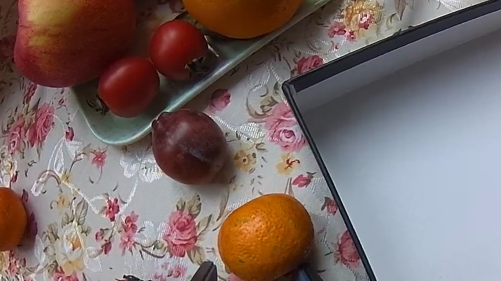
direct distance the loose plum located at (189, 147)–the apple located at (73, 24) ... 87 millimeters.
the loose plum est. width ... 37 millimeters.
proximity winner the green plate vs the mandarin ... The mandarin.
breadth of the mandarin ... 37 millimeters.
